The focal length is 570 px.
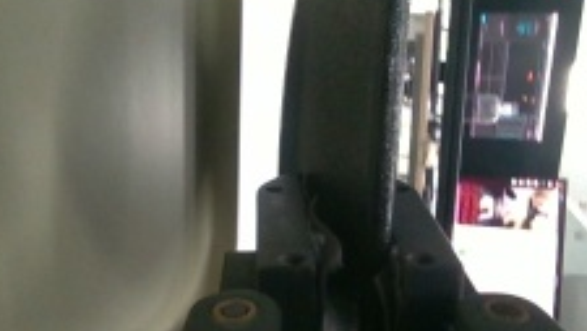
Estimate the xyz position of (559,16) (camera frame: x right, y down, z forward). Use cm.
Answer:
(88.2, -49.2, 191.1)

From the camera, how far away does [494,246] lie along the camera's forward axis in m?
1.99

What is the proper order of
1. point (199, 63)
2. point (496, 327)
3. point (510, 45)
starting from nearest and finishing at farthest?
point (496, 327) → point (199, 63) → point (510, 45)

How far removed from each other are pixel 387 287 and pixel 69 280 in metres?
0.11

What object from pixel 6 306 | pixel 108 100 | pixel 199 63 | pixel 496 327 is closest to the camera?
pixel 496 327

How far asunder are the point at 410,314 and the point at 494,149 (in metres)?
2.02

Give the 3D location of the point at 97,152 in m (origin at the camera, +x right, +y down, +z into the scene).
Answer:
(-0.056, -0.004, 0.162)

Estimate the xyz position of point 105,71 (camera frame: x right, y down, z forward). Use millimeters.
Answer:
(-54, -27, 163)

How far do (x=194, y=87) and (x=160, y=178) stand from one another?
4.1 cm

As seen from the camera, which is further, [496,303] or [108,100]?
[108,100]

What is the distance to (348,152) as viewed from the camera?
0.297 ft

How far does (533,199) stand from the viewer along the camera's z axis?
1.97 m

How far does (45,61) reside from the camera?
139 mm

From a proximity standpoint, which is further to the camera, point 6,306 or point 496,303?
point 6,306

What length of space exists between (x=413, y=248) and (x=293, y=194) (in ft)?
0.12

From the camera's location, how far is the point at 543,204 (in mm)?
1964

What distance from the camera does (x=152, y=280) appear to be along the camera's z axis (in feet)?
0.65

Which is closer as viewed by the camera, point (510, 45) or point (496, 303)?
point (496, 303)

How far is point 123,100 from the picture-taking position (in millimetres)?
173

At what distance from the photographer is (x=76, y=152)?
0.15 meters

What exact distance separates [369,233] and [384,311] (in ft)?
0.04

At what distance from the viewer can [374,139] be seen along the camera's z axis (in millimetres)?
82
